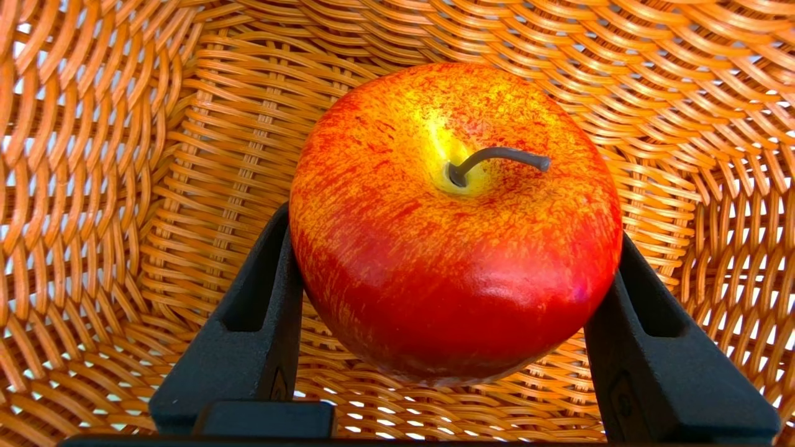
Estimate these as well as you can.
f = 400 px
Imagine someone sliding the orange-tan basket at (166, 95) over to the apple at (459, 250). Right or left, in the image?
right
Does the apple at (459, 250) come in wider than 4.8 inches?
no
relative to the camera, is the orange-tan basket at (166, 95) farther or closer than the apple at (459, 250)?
farther
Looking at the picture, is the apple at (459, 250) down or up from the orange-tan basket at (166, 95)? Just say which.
down
